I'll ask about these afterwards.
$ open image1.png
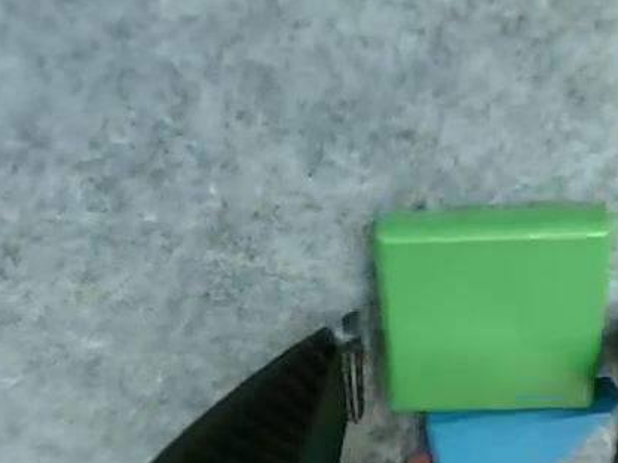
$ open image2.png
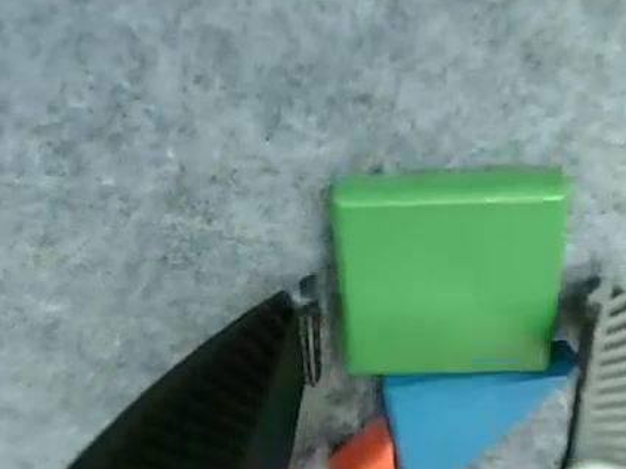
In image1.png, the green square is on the right.
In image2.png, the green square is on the right.
